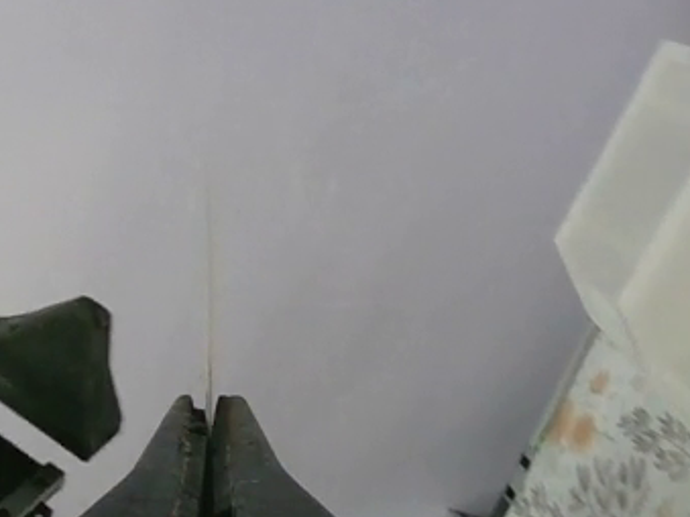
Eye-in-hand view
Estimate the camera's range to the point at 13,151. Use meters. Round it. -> roughly 0.68m
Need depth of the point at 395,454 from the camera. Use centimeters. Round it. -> roughly 79cm
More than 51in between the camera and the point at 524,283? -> no
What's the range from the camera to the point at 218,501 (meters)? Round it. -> roughly 0.10m
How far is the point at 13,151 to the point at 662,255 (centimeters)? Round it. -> roughly 48cm
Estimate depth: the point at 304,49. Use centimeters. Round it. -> roughly 70cm
